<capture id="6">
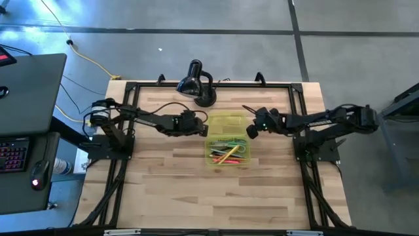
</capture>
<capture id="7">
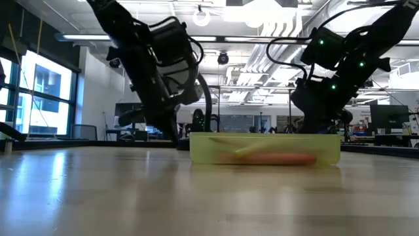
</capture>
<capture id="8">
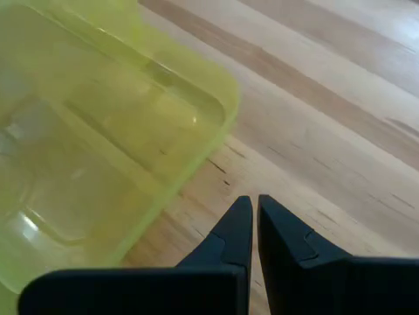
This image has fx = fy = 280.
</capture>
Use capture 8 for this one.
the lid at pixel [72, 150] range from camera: 17 centimeters
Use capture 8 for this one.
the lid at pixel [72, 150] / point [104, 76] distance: 5 centimeters
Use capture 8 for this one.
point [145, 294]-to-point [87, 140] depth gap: 14 centimeters
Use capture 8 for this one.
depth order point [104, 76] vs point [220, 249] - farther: point [104, 76]
